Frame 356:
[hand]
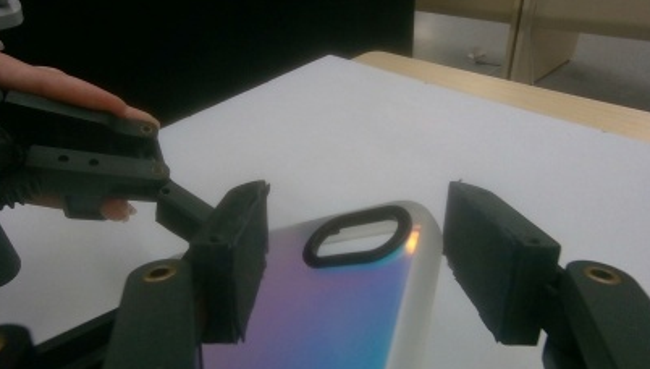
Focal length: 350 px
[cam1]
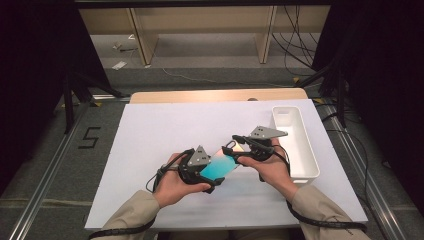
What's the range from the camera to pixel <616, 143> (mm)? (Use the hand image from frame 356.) 301 millimetres
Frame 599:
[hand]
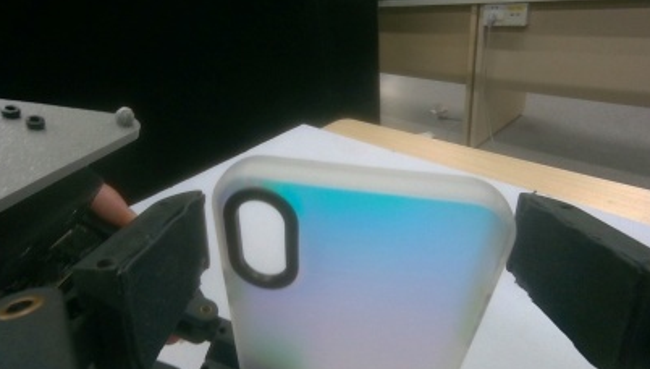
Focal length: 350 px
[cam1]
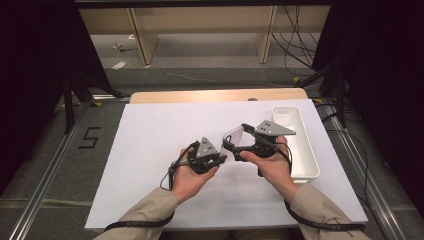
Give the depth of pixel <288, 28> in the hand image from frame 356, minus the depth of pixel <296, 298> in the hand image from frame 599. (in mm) 972 millimetres
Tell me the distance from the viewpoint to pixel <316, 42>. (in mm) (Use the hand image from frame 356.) 1152 millimetres
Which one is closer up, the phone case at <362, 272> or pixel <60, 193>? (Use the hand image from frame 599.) The phone case at <362, 272>
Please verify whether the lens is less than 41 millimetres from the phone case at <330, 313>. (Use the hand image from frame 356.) Nope
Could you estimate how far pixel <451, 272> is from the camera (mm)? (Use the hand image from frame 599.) 77 millimetres
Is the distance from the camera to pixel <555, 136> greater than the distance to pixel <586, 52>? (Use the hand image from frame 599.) Yep
